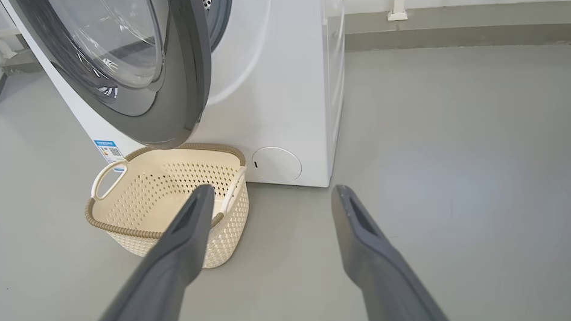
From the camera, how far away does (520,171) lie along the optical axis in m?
0.585

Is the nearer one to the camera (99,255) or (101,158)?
(99,255)

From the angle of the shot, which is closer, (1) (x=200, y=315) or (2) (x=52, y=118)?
(1) (x=200, y=315)

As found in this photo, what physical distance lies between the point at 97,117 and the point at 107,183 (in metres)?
0.199

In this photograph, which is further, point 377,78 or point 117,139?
point 377,78

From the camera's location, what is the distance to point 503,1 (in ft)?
3.393

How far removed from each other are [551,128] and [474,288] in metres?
0.463

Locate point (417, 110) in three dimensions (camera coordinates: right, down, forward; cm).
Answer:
(34.2, -13.0, 78.1)

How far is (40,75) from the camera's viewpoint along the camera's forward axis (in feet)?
4.585

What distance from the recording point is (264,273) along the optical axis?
0.489 meters

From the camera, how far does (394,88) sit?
0.869 metres

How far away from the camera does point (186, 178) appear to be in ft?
2.040

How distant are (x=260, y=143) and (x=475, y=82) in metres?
0.675

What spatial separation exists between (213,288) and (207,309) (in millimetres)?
33

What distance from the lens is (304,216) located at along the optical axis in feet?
1.859

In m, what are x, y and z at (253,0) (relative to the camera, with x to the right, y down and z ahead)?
(-0.043, -0.219, 0.391)

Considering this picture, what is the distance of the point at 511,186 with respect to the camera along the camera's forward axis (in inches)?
22.11
